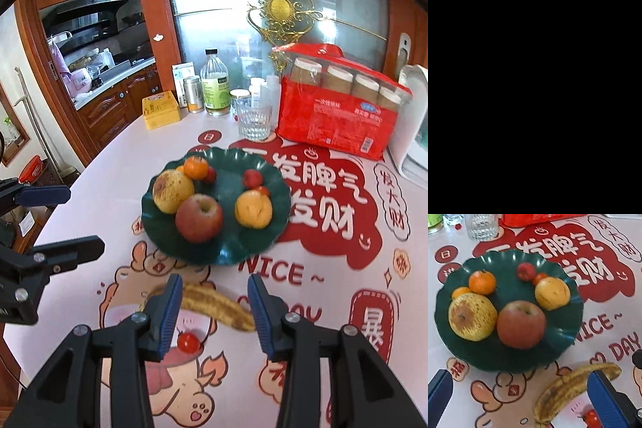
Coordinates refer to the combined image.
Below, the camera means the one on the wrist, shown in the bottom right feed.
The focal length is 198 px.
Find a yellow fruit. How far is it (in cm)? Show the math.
Pixel: (552, 293)
Edges: (545, 277), (558, 308)
Apparent size = √((558 − 545)² + (308 − 277)²) = 34 px
Real size ≈ 5.2 cm
Depth = focal length × real size / apparent size = 198 × 5.2 / 34 = 30.3 cm
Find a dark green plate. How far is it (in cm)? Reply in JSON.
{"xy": [570, 328], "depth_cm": 29.5}
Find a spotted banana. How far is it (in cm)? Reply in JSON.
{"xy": [570, 389], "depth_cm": 23.4}
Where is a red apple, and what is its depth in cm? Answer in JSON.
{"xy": [521, 324], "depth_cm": 25.2}
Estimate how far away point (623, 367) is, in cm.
28.3
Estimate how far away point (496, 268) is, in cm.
36.4
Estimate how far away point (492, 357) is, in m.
0.272
